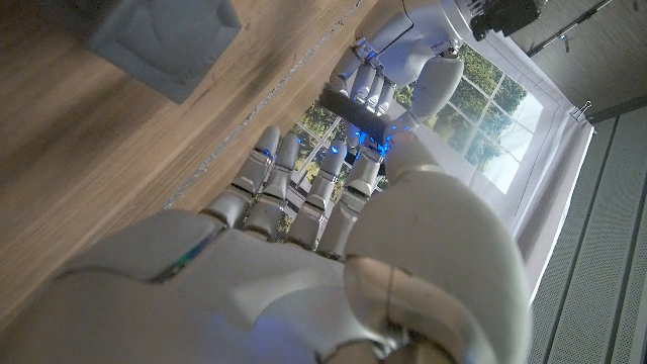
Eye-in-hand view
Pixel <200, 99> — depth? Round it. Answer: Pixel <200, 99> sits about 9 in away.
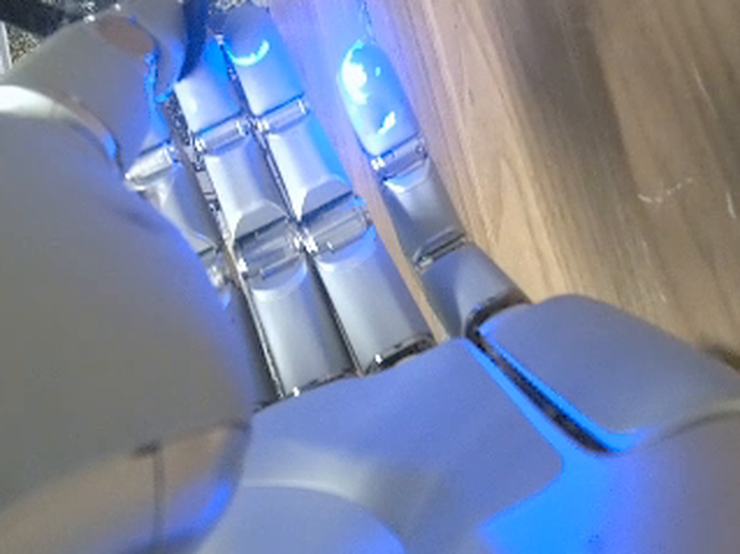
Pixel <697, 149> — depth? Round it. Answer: Pixel <697, 149> sits about 6 in away.
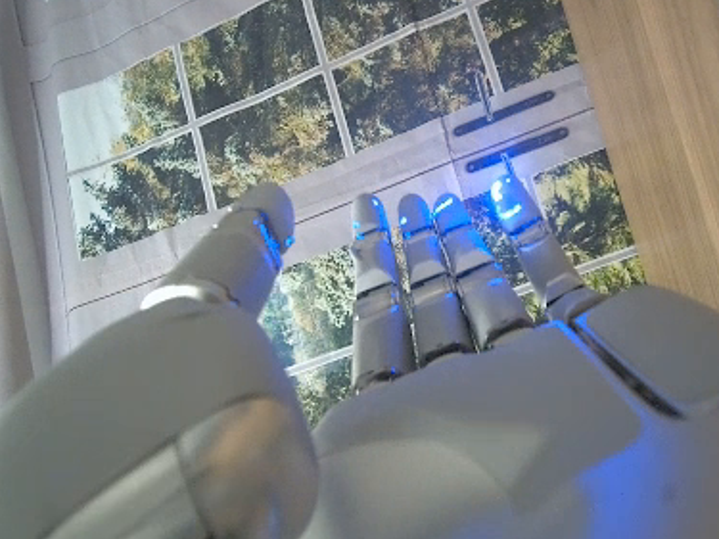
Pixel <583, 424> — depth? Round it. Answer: Pixel <583, 424> sits about 2 in away.
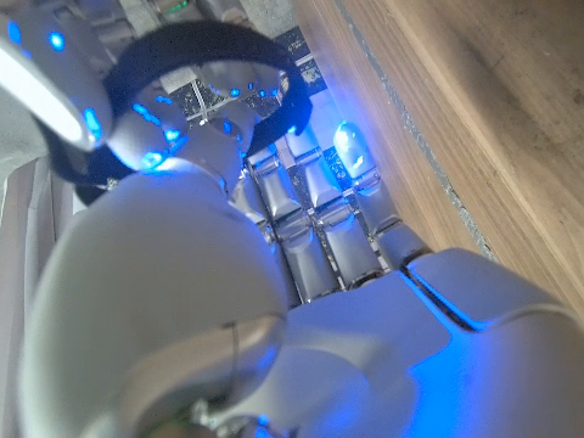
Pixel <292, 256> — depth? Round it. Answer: Pixel <292, 256> sits about 5 in away.
